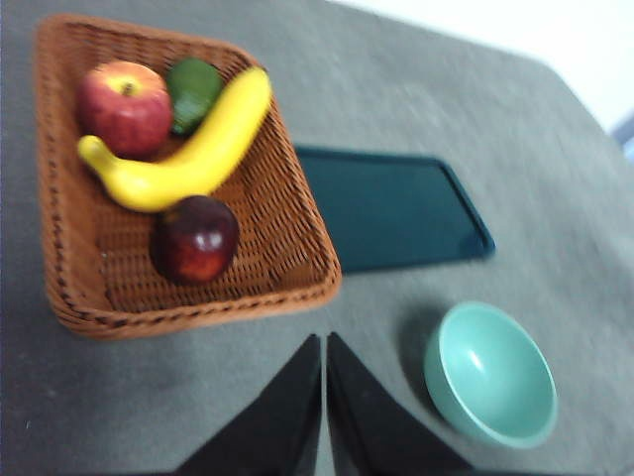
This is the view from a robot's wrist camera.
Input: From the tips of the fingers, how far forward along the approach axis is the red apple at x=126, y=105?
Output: About 24.0 cm along the axis.
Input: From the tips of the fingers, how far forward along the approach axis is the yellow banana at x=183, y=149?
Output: About 26.9 cm along the axis.
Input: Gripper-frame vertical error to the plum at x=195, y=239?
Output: The up/down move of the end effector in its own frame that lines it up with the plum at x=195, y=239 is 3.7 cm down.
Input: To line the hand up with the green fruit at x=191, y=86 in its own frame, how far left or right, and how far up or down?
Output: The alignment correction needed for the green fruit at x=191, y=86 in the end effector's frame is 11.6 cm to the left and 5.7 cm up.
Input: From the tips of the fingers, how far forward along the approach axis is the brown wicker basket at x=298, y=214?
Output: About 25.6 cm along the axis.
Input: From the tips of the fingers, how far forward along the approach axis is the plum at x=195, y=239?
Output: About 18.3 cm along the axis.
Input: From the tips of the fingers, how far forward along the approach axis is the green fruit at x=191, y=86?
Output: About 30.7 cm along the axis.
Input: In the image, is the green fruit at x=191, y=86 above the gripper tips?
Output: Yes.
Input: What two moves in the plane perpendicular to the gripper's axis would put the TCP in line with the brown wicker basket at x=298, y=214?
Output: Move the gripper 2.3 cm to the left and 4.2 cm down.
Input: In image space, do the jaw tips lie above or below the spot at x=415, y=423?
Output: In the 2D image, the jaw tips are above the spot at x=415, y=423.
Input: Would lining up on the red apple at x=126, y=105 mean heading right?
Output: No
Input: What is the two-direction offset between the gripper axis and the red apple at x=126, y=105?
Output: The sideways and vertical offset from the gripper's axis to the red apple at x=126, y=105 is 14.6 cm to the left and 4.6 cm up.
